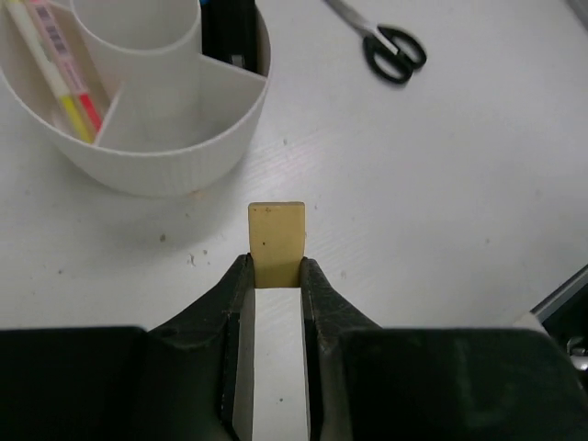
<question>how far the spot at (17, 132) from the spot at (462, 275)
A. 9.4 cm B. 37.4 cm C. 18.7 cm D. 74.9 cm</question>
<answer>B</answer>
<question>Need depth of the spot at (462, 257) from the camera.
A. 32.5 cm B. 21.7 cm</question>
<answer>A</answer>
<question>Any idea how far the spot at (407, 282) is from the spot at (236, 136)?
A. 5.1 cm B. 36.3 cm C. 9.8 cm D. 18.8 cm</question>
<answer>D</answer>
<question>Judging from the image, how far is the spot at (113, 141) from the spot at (462, 257)?
A. 29.2 cm B. 19.2 cm</question>
<answer>A</answer>
